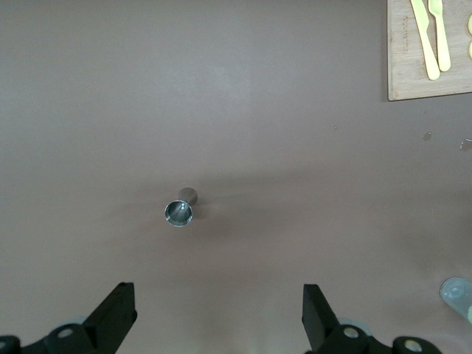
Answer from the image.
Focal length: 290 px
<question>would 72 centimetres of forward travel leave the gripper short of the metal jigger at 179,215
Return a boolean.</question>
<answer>False</answer>
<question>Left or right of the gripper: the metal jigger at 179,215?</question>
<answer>left</answer>
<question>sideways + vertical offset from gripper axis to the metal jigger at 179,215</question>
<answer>Left 9.5 centimetres / down 3.1 centimetres</answer>
